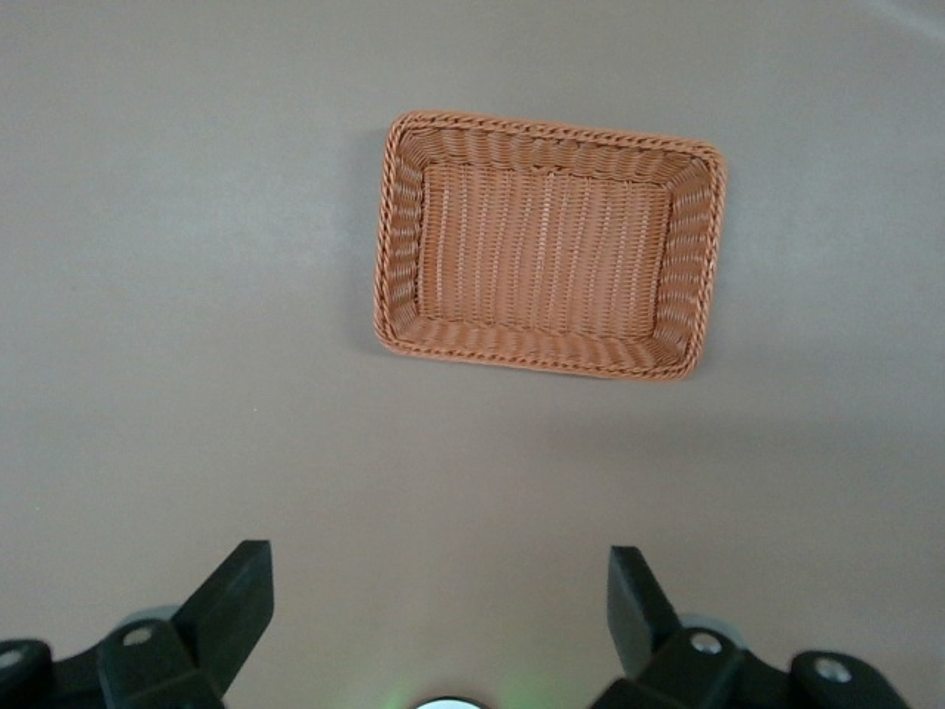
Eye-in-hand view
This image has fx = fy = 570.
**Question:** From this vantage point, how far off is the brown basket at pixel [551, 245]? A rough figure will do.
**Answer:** About 64 cm

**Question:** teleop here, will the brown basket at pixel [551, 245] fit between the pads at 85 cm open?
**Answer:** Yes

